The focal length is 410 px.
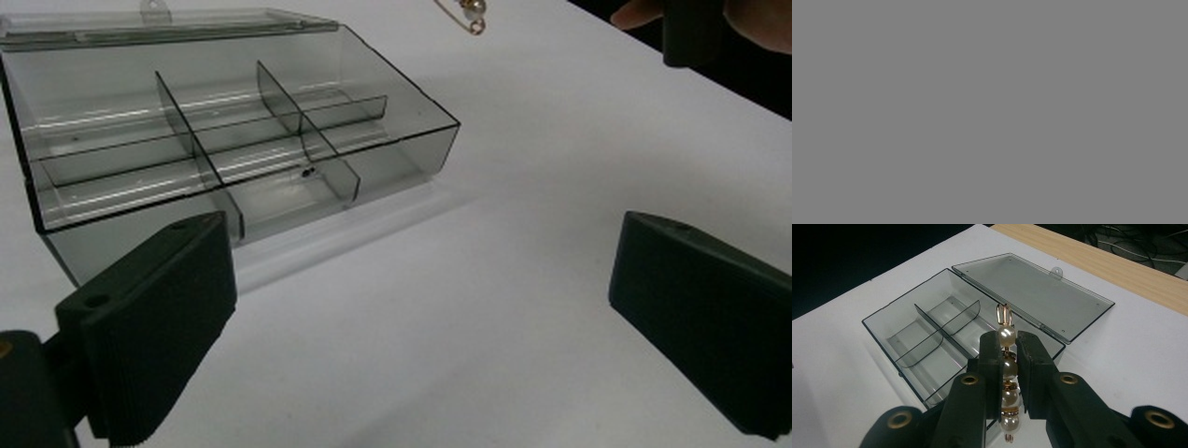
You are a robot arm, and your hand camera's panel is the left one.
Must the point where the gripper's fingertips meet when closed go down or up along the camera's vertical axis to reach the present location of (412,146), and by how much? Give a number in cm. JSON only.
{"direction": "up", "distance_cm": 4.1}

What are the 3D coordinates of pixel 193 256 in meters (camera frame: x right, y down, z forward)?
(-0.037, 0.006, 0.075)

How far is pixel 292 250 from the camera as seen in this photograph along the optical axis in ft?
0.633

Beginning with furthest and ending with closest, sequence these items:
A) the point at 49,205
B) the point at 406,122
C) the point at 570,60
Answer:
the point at 570,60 > the point at 406,122 > the point at 49,205

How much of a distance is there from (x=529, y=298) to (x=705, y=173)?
0.834 feet

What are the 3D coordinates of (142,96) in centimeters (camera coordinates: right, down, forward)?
(-14.2, -7.2, 22.6)

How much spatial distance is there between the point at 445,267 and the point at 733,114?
46.4 cm

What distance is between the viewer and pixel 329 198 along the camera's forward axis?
200 millimetres

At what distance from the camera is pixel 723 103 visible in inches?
18.81

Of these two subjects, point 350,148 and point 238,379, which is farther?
point 350,148

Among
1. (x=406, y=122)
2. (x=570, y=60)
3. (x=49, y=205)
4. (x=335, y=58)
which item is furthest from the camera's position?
(x=570, y=60)

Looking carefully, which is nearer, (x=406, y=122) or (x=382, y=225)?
(x=382, y=225)

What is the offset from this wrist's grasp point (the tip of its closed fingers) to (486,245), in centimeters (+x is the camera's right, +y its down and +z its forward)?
(4.0, 1.0, 11.4)

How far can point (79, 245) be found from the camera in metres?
0.132

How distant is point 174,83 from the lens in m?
0.232

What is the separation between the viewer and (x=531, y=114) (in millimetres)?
341

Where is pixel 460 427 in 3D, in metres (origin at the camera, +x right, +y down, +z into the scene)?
(0.025, 0.079, 0.155)

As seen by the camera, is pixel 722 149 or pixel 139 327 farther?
pixel 722 149

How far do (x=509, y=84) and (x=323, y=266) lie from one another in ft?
0.883

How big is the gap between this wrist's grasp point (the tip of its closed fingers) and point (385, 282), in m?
0.086

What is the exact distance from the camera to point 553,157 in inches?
11.96

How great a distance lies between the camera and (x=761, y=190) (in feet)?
1.146

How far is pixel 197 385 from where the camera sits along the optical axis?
144 mm

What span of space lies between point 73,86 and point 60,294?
115mm

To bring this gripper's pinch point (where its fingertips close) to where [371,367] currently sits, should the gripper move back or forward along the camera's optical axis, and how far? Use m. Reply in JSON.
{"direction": "forward", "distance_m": 0.052}

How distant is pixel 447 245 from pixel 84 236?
15.6 centimetres

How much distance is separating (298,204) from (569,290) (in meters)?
0.148
